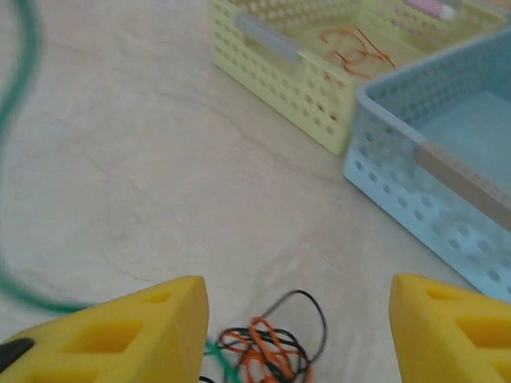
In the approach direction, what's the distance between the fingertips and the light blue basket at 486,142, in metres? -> Estimated 0.293 m.
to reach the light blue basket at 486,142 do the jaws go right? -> Yes
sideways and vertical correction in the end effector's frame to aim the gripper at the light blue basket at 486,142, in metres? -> It's 0.193 m to the right and 0.100 m down in the gripper's frame.
